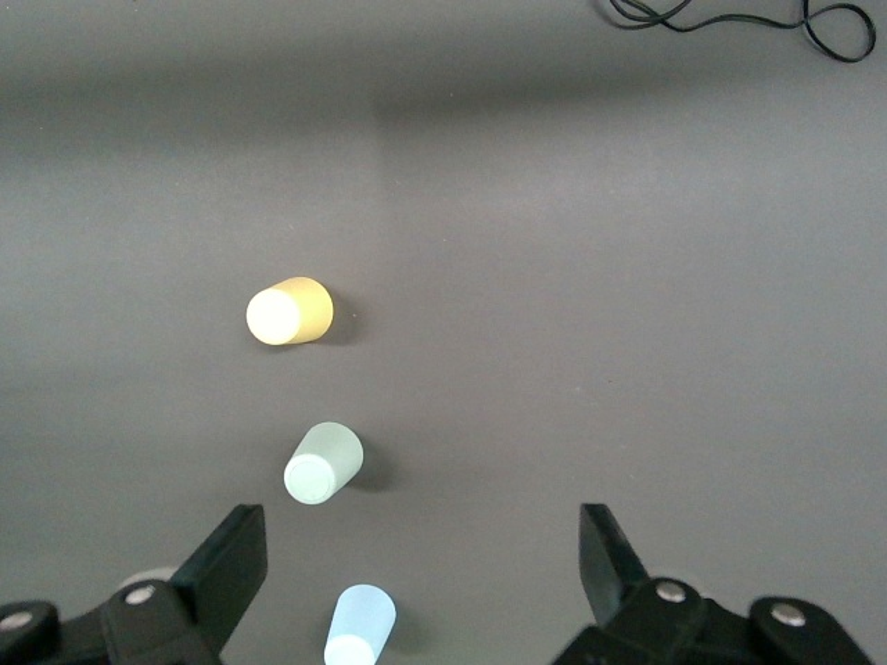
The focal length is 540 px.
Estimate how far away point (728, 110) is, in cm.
56.2
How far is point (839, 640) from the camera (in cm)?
9.0
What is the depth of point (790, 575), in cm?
62.9
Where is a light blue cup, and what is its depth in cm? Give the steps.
Location: (359, 625)
Edge pixels: (331, 619), (388, 636)
Apparent span = sqrt((388 - 331)^2 + (636 - 619)^2) = 59 px
Real span ≈ 7.0 cm
Distance from the camera = focal length * real span / apparent span = 540 * 7.0 / 59 = 64.1 cm
